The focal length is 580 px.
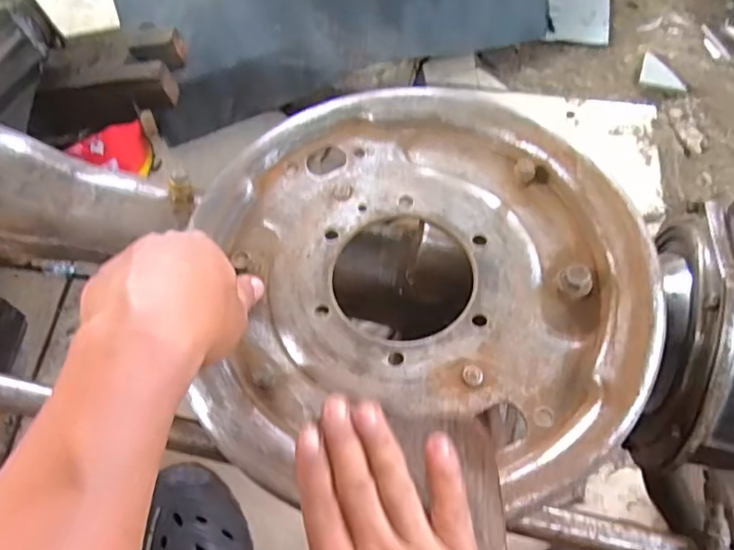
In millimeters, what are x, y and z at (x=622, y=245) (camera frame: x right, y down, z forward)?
(155, -18, 368)

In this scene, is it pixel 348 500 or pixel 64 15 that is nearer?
pixel 348 500

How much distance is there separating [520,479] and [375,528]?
82 millimetres

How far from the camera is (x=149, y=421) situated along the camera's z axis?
0.747 feet

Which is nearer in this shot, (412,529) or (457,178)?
(412,529)

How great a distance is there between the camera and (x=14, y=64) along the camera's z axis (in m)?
0.555

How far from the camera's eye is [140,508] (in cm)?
22.0

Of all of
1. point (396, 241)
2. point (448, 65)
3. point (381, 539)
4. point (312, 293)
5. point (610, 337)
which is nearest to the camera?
point (381, 539)

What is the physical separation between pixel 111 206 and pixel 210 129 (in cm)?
37.3

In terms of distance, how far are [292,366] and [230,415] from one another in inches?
2.00

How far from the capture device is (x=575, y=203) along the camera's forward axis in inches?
15.61

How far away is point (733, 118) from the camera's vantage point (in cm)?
91.6

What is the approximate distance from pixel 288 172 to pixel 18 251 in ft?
0.746

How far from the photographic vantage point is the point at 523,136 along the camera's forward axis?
1.349ft

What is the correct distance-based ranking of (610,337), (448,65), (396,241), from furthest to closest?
(448,65)
(396,241)
(610,337)

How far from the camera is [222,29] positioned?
0.777 metres

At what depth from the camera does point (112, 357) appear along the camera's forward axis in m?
0.232

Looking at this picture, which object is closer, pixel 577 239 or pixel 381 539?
pixel 381 539

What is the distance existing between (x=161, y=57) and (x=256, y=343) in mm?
421

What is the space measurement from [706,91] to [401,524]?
92.3 cm

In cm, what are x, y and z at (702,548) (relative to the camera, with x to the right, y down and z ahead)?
(18.6, 15.3, 33.8)

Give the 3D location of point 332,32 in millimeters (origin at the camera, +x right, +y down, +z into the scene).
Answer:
(-47, -326, 778)

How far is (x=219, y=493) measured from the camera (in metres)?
0.609
